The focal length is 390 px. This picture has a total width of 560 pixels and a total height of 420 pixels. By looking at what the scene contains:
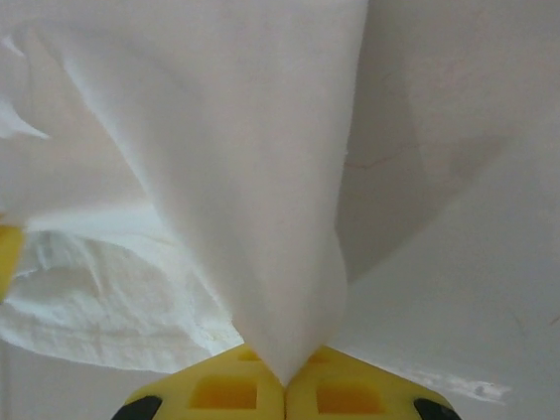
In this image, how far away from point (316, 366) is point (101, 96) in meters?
0.176

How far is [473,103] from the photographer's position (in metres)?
0.137

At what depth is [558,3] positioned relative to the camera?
0.408 feet

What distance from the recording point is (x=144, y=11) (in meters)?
0.189

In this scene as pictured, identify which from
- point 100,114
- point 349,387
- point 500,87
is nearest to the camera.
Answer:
point 349,387

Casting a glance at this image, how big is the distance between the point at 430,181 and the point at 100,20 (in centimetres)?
18.4

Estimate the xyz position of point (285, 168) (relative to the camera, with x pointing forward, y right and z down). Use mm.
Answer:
(126, 2, -13)

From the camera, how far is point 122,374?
0.240 metres

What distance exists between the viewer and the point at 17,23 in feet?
0.784

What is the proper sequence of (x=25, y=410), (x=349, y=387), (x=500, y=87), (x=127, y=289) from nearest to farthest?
(x=349, y=387), (x=500, y=87), (x=127, y=289), (x=25, y=410)

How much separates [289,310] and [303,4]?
11.7cm

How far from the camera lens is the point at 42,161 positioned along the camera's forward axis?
0.781 ft

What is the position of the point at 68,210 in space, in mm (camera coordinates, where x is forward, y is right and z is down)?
(227, -124, 0)

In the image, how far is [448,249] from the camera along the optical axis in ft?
0.480

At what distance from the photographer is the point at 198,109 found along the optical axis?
0.167m

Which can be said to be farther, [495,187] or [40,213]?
[40,213]

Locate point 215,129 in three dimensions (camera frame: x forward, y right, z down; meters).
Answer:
(0.157, -0.026, -0.032)

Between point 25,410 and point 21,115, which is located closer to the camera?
point 21,115

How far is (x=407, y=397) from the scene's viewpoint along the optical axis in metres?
0.063

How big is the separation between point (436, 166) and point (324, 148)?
0.046 m

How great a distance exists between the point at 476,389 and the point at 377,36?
14.0 centimetres

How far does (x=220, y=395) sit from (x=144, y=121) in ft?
0.459

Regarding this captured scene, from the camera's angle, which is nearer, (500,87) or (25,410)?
(500,87)
